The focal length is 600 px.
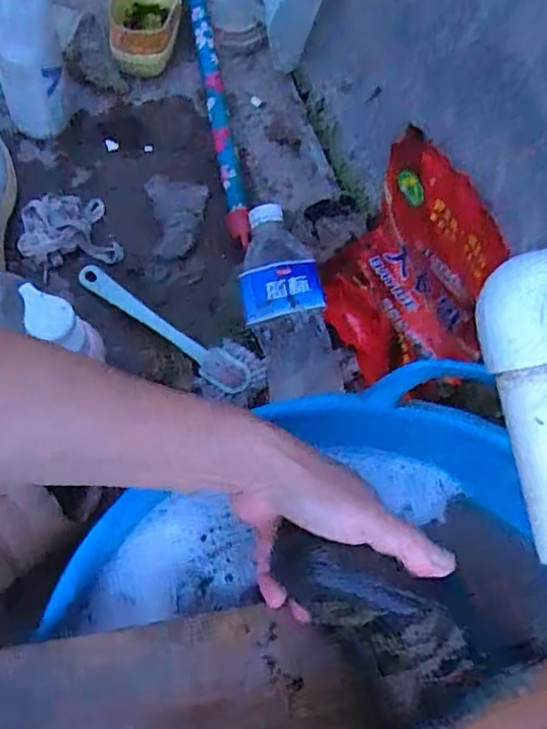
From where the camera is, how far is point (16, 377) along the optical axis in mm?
252

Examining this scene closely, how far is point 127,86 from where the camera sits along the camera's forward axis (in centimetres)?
69.5

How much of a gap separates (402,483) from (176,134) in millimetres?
457

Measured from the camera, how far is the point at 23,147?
63.8cm

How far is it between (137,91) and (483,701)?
2.228 feet

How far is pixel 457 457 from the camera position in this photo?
1.496 feet

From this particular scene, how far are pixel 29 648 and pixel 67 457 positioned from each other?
0.354 feet

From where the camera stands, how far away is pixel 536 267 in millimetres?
265

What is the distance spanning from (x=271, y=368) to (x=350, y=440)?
0.504ft

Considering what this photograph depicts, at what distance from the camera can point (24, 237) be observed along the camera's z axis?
0.584 m

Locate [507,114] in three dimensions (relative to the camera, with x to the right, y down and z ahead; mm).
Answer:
(170, -185, 492)

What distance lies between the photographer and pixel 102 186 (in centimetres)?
63.9

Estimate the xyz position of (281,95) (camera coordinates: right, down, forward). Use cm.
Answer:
(0.5, -33.0, 76.6)

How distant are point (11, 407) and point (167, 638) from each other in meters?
0.169

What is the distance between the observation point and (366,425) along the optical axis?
1.394ft

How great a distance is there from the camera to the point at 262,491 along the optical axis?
0.309m

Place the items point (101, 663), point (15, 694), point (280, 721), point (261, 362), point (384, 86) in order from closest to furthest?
point (15, 694)
point (101, 663)
point (280, 721)
point (261, 362)
point (384, 86)

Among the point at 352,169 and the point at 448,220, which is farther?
the point at 352,169

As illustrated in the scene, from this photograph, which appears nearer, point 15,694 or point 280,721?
point 15,694

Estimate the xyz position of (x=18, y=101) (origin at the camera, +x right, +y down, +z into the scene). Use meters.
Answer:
(-0.277, -0.285, 0.629)

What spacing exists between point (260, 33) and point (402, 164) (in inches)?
11.28

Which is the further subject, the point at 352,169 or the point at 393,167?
the point at 352,169

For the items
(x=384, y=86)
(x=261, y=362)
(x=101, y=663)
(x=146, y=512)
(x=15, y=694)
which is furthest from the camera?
(x=384, y=86)
